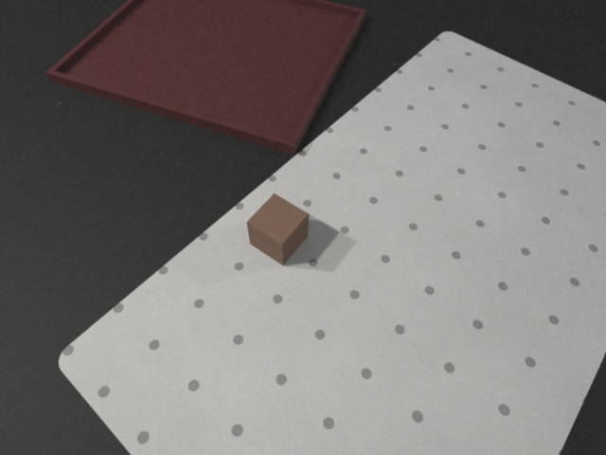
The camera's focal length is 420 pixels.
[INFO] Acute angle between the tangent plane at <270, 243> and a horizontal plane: 89°
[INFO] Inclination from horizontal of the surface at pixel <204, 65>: 0°
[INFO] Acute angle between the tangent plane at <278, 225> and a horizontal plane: 0°
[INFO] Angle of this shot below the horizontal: 57°
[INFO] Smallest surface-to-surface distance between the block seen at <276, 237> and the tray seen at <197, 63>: 0.064 meters
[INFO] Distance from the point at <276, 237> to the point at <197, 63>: 0.228 meters
